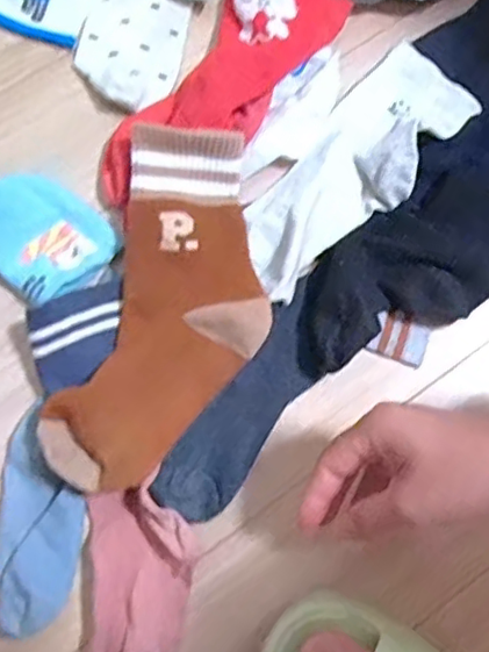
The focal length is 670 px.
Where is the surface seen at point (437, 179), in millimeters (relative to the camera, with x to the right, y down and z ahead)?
(143, -109, 490)

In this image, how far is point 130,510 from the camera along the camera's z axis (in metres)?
0.457

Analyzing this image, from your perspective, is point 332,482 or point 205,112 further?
point 205,112

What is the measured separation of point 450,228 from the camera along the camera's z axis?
0.489 meters

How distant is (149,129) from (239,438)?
0.222m

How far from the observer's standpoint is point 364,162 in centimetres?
48.5

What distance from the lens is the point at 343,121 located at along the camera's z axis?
19.91 inches

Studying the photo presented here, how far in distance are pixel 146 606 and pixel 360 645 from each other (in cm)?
14.1

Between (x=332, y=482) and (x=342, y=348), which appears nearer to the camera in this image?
(x=332, y=482)

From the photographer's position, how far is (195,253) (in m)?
0.463

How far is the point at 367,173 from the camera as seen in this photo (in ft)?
1.604

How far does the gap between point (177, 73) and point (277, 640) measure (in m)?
0.412

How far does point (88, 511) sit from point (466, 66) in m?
0.438

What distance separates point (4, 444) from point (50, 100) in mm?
260

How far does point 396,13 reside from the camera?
1.708ft

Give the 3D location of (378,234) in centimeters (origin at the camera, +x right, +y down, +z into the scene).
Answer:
(9.8, -6.7, 48.6)

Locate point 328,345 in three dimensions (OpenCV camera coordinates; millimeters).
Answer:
(58, 14, 458)

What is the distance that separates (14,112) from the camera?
51.5cm

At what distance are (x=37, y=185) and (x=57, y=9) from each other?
14.9 centimetres

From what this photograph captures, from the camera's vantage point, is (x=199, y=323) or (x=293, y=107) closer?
(x=199, y=323)

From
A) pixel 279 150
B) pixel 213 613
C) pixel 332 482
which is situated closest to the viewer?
pixel 332 482

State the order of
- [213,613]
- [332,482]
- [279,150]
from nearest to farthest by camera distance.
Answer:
[332,482]
[213,613]
[279,150]

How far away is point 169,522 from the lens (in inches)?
17.07
